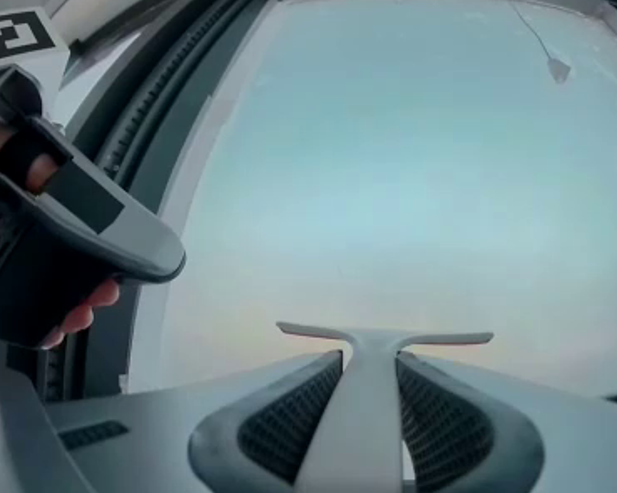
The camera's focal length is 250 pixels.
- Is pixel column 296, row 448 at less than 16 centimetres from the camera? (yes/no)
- Yes
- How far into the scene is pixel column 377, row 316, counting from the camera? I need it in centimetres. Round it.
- ~19 centimetres
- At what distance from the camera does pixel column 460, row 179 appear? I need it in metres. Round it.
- ~0.20 metres
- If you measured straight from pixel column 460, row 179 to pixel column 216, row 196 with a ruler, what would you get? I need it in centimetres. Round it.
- ~25 centimetres
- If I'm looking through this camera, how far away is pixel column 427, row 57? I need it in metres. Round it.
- ~0.27 metres
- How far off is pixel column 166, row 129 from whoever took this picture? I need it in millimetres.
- ~285 millimetres
